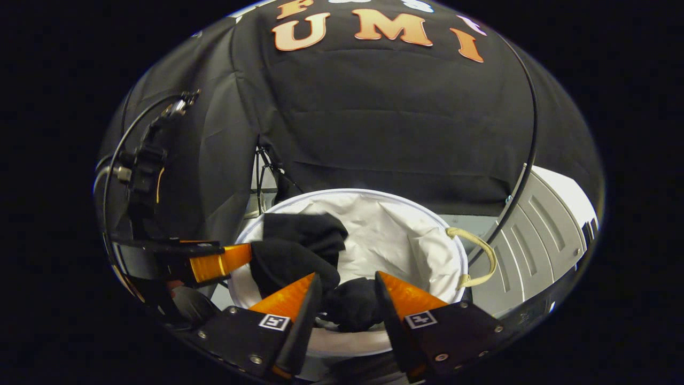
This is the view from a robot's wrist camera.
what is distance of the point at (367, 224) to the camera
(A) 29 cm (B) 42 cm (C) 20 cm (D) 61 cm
B
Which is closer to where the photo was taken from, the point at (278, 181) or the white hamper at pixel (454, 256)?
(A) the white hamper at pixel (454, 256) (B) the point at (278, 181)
A
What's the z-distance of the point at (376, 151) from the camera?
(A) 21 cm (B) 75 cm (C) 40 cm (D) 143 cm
B
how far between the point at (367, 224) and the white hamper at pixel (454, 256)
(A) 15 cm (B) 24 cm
B
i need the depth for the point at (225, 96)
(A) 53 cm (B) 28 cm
A
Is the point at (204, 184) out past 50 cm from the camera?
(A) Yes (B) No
A
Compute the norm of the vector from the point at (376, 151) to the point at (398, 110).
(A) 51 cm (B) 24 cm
B
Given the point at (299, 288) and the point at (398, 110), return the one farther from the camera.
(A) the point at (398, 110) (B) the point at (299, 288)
A
